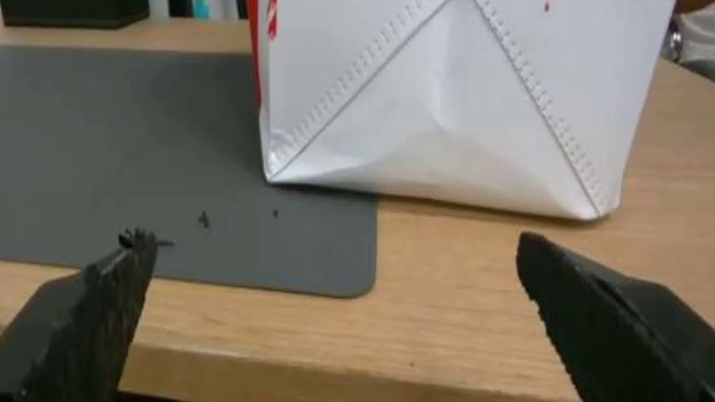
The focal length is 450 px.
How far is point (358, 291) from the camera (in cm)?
21.9
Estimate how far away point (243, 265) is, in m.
0.233
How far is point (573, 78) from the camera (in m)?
0.232
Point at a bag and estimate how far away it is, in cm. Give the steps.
Position in the image: (466, 61)
Edges: (256, 68), (653, 68)
Span in pixels = 653 - 256 = 397 px
Physical span ≈ 21.9 cm
Depth = focal length × physical span / span in pixels = 450 × 21.9 / 397 = 24.8 cm
